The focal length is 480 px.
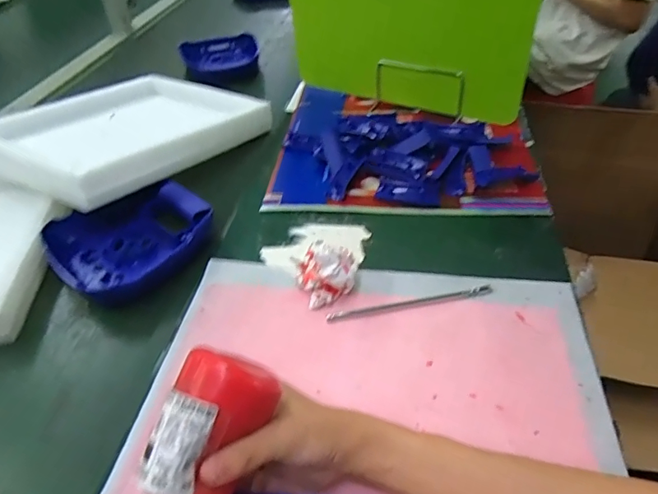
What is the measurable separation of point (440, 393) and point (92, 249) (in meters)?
0.45

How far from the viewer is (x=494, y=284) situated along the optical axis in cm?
51.9

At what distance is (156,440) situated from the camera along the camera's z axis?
28.6 cm

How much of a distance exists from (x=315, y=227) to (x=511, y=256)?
236 millimetres

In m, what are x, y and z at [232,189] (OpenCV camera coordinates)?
(-0.147, -0.087, 0.730)

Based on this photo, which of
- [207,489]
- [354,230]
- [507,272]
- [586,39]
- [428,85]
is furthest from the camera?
[586,39]

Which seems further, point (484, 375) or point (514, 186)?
point (514, 186)

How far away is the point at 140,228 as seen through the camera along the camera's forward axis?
0.61 meters

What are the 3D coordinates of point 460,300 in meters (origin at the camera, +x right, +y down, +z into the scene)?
(0.138, 0.056, 0.504)

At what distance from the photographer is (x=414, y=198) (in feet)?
2.08

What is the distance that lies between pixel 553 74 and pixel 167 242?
1.28 m

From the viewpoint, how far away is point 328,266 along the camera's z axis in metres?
0.48

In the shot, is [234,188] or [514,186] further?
[234,188]

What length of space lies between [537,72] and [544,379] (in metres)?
1.23

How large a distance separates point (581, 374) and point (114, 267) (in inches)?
20.22

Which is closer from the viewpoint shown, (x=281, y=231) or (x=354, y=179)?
(x=281, y=231)

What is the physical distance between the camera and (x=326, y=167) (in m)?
0.69

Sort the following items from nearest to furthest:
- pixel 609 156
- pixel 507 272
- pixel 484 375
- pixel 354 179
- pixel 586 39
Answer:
pixel 484 375, pixel 507 272, pixel 354 179, pixel 609 156, pixel 586 39

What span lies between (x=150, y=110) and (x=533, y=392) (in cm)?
74.0

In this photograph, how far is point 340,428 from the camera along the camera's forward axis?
339mm

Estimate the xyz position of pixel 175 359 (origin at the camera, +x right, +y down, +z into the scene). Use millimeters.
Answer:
(-148, 108, 462)

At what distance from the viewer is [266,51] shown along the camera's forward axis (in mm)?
1066

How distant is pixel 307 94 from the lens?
2.893ft
